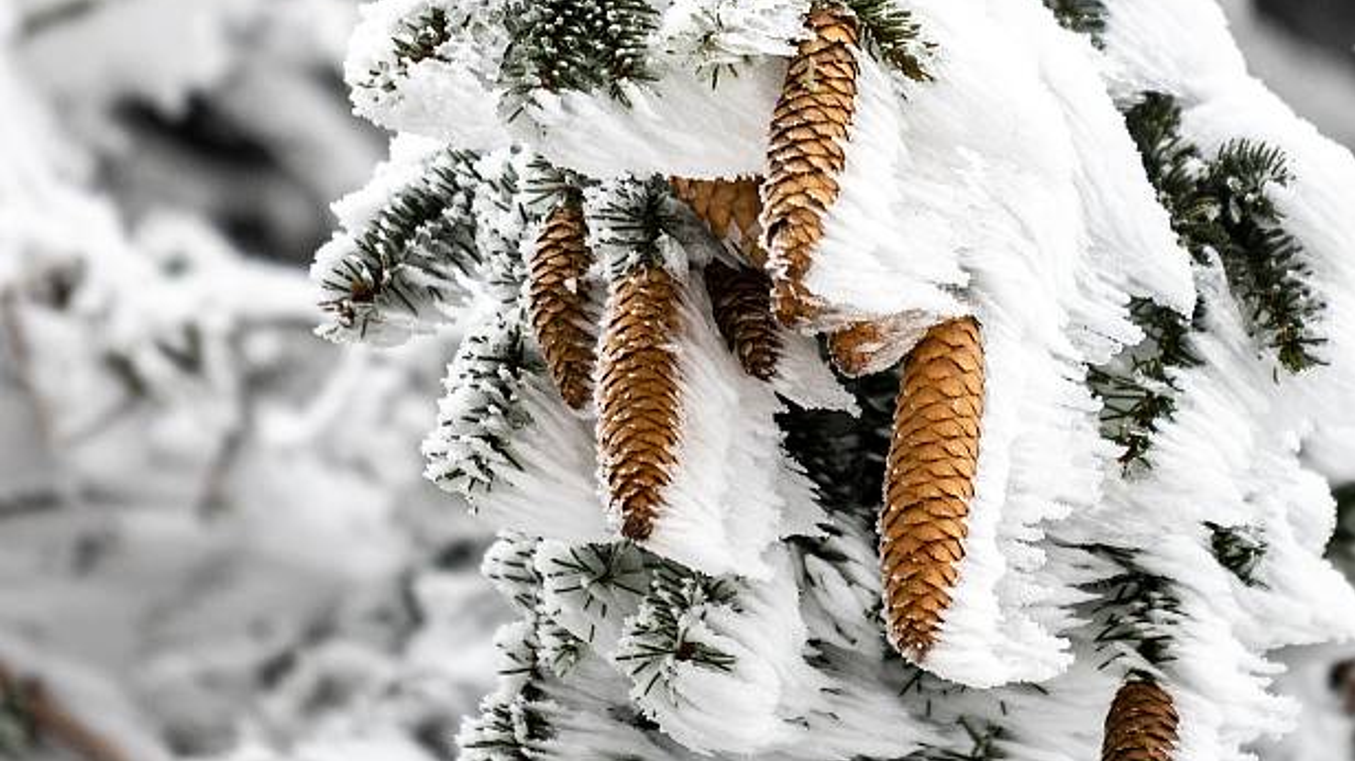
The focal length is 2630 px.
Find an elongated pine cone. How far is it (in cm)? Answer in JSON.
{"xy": [929, 480], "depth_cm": 93.4}
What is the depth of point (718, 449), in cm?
101.0
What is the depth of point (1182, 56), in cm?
114.2
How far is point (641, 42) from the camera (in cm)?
93.7
